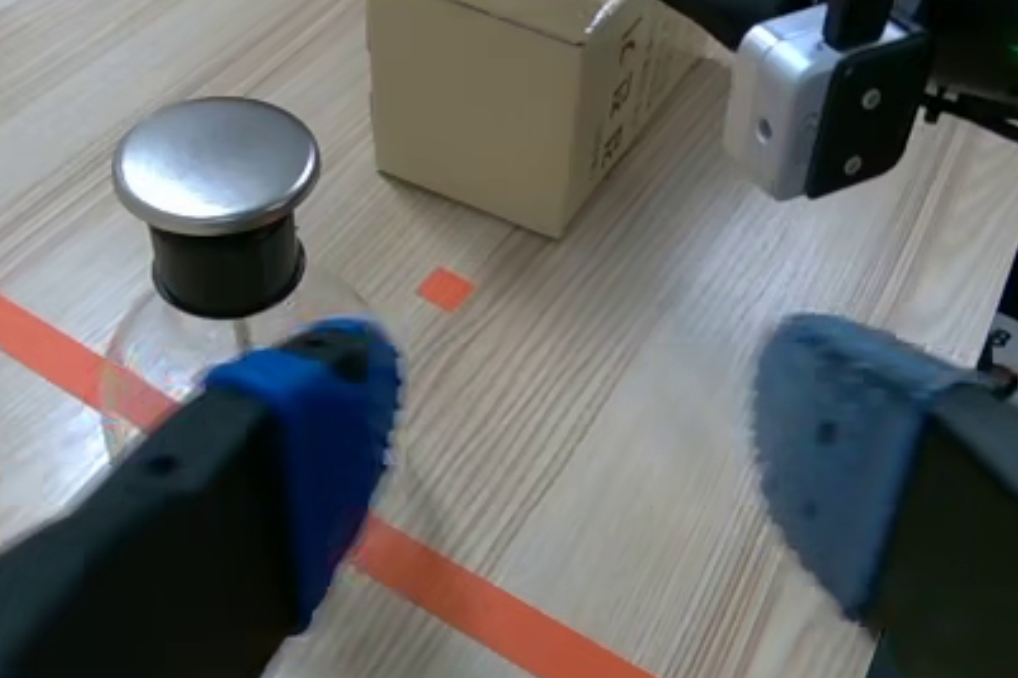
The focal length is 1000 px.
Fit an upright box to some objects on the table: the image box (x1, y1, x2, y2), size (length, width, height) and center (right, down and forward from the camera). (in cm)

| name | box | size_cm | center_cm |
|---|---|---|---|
| glass jar | [104, 99, 373, 462] | [7.6, 4.1, 15.3] | [-8.1, 0.6, 29.8] |

